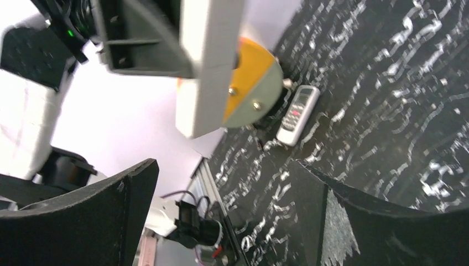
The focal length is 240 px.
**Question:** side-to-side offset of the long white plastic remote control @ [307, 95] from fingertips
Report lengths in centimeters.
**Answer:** right by 16.6 centimeters

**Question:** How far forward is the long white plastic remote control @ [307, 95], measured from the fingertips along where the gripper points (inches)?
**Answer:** 12.1 inches

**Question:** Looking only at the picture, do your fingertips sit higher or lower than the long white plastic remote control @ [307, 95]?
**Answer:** lower

